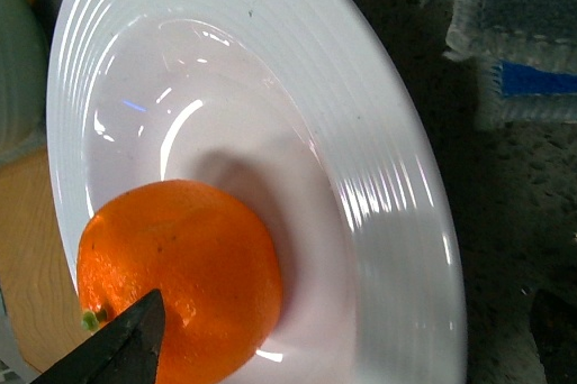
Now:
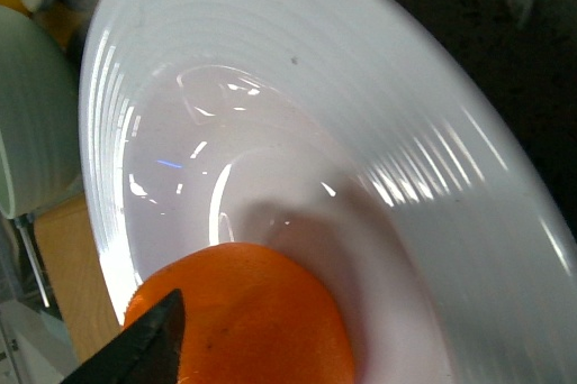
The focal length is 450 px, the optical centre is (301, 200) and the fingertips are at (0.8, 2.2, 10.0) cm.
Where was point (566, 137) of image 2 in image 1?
[449, 93]
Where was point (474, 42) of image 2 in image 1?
[391, 18]
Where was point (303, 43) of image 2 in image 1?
out of view
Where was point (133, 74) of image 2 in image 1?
[108, 23]
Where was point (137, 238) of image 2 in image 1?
[95, 174]
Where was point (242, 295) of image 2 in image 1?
[190, 214]
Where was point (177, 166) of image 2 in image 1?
[141, 109]
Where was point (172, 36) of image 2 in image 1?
out of view
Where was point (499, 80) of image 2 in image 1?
[407, 48]
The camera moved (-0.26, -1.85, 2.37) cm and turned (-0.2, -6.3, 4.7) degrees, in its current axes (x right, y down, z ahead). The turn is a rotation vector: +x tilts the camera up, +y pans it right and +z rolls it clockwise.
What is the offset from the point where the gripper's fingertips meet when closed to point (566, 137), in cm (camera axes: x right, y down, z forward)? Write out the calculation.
In image 1: (449, 93)
Lens distortion: small
Without the rotation = (449, 93) rotated by (0.2, 6.3, -4.7) degrees = (496, 72)
Disparity in x = 496 - 566 = -70 px
Pixels from centre = 496 - 301 = 195 px
Depth = (focal length * move right - pixels from centre * move ahead) / disparity = (450 * (-0.26) - 195 * 2.37) / (-70) = (-117 - 462.15) / (-70) = -579.15 / (-70) = 8.3 cm
Right of the camera = (x - centre x) * depth / focal length = (566 - 301) * 8.3 / 450 = 4.9 cm
Down from the camera = (y - centre y) * depth / focal length = (137 - 200) * 8.3 / 450 = -1.2 cm
From the fingertips = (right, down, depth) - fingertips = (4.9, -1.2, 8.3) - (0.8, 2.2, 10.0) = (4.1, -3.4, -1.7) cm
Between the fingers? no
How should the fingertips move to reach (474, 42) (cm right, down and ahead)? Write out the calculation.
In image 1: (391, 18)
Lens distortion: small
Without the rotation = (391, 18) rotated by (0.2, 6.3, -4.7) degrees = (428, 2)
Disparity in x = 428 - 474 = -46 px
Pixels from centre = 428 - 301 = 127 px
Depth = (focal length * move right - pixels from centre * move ahead) / disparity = (450 * (-0.26) - 127 * 2.37) / (-46) = (-117 - 300.99) / (-46) = -417.99 / (-46) = 9.1 cm
Right of the camera = (x - centre x) * depth / focal length = (474 - 301) * 9.1 / 450 = 3.5 cm
Down from the camera = (y - centre y) * depth / focal length = (42 - 200) * 9.1 / 450 = -3.2 cm
From the fingertips = (right, down, depth) - fingertips = (3.5, -3.2, 9.1) - (0.8, 2.2, 10.0) = (2.7, -5.4, -0.9) cm
Between the fingers? no
